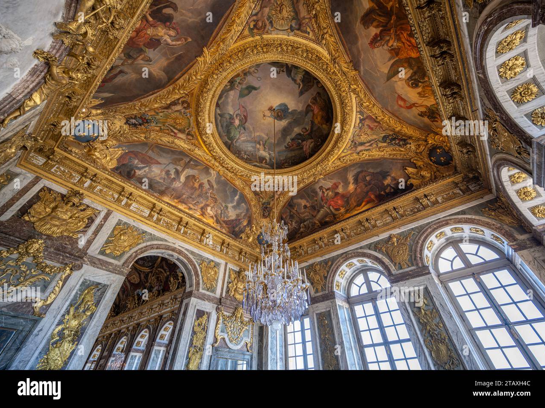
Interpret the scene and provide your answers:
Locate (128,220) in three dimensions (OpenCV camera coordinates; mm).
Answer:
(-4539, 536, 7338)

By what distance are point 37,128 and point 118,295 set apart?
10887 millimetres

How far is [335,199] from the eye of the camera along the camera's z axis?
9832 mm

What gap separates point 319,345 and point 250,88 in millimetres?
9241

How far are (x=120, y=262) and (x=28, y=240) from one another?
2007 mm

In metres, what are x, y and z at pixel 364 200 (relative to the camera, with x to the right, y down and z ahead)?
(3.70, -0.14, 9.25)

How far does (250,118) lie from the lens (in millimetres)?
8874

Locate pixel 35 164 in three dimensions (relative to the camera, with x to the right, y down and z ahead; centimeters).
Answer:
(-600, -100, 589)

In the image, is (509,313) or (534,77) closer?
(534,77)

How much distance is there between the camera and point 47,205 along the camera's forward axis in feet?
19.1

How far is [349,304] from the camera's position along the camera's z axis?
861cm

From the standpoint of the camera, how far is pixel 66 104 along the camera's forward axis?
17.4ft

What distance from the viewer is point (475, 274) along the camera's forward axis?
665 centimetres

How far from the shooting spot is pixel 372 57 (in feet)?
21.6

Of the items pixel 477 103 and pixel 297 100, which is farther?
pixel 297 100

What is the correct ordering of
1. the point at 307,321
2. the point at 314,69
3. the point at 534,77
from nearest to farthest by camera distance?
the point at 534,77 < the point at 314,69 < the point at 307,321

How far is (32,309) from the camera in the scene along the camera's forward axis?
4.94m

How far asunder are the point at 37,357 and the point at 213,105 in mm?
7813

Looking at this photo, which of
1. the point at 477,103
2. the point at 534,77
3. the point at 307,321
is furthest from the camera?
the point at 307,321

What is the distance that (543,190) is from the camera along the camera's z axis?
4961 millimetres

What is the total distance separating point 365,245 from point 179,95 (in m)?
8.30

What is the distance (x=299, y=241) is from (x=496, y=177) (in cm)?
680

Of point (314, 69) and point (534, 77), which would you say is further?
point (314, 69)
